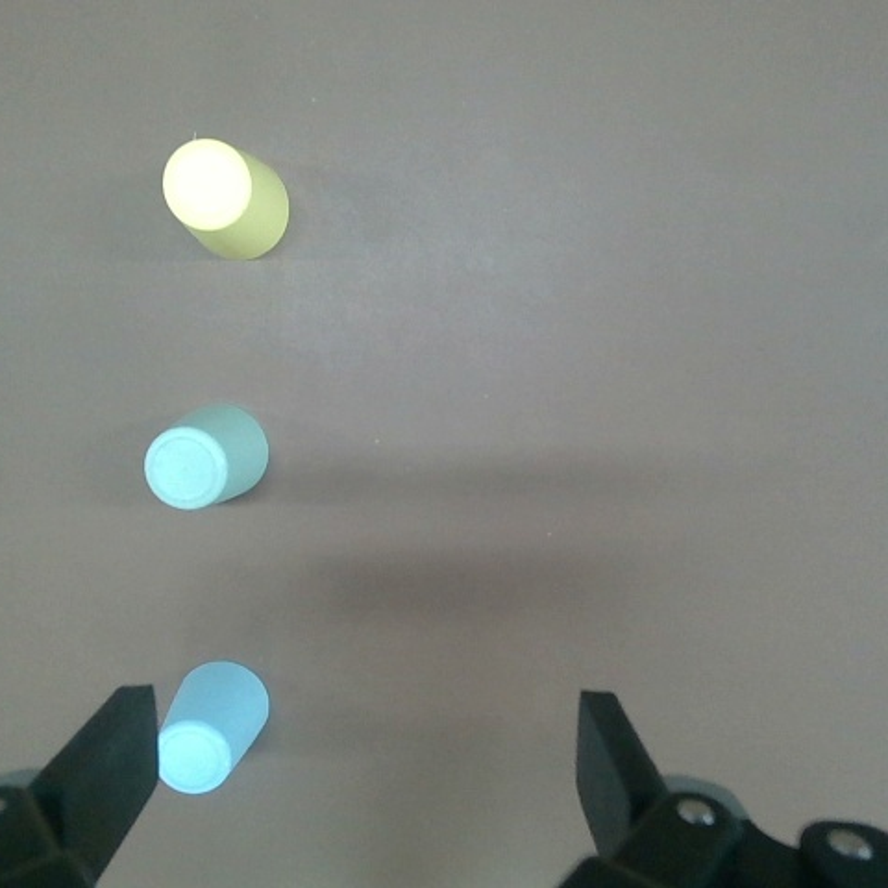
L/R offset to the light blue tumbler seen at (219, 711):
0.136 meters to the left
TCP to the light blue tumbler seen at (219, 711) along tool axis:
0.343 meters
